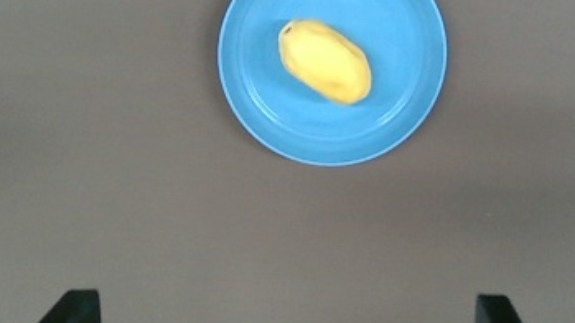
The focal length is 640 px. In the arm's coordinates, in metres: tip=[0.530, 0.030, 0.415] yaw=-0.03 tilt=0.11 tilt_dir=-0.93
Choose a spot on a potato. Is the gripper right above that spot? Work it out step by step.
Potato: pixel (327, 61)
Spot straight below the gripper: (287, 61)
Gap right in the image ≈ 0.032 m
Gap up in the image ≈ 0.001 m
Image right, in the arm's axes = (cos(yaw), sin(yaw)) = (cos(-0.03), sin(-0.03)) = (1.000, -0.030)
Image up, in the arm's axes = (-sin(yaw), cos(yaw)) = (0.030, 1.000)
Move = gap right * image right + gap up * image up = 0.032 * (1.000, -0.030) + 0.001 * (0.030, 1.000) = (0.032, 0.000) m
New position = tip + move = (0.530, 0.030) + (0.032, 0.000) = (0.562, 0.030) m
Length of the move = sqrt(0.032^2 + 0.000^2) = 0.032 m
Lined up (within 0.02 m)? 0.032 >= 0.02, so no
